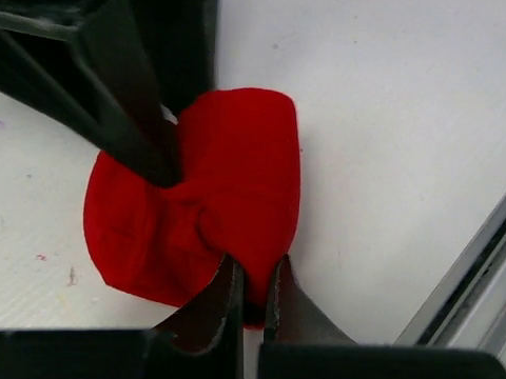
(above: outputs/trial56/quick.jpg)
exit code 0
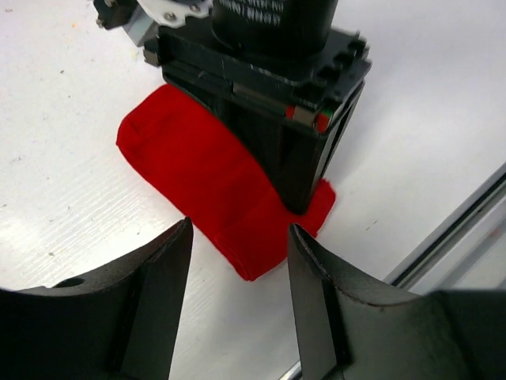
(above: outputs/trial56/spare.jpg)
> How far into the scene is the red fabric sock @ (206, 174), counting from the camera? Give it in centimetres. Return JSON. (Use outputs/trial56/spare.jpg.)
{"estimate_cm": 22.1}
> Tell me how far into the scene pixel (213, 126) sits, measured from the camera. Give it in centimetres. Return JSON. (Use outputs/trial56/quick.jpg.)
{"estimate_cm": 15.3}
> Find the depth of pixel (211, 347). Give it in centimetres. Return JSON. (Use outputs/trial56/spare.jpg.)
{"estimate_cm": 20.7}
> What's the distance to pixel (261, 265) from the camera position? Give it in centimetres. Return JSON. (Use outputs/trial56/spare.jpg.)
{"estimate_cm": 20.9}
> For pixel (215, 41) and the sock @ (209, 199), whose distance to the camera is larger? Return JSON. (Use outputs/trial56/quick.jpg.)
{"estimate": "pixel (215, 41)"}
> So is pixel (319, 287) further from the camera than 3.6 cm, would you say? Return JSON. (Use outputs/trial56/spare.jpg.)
{"estimate": true}
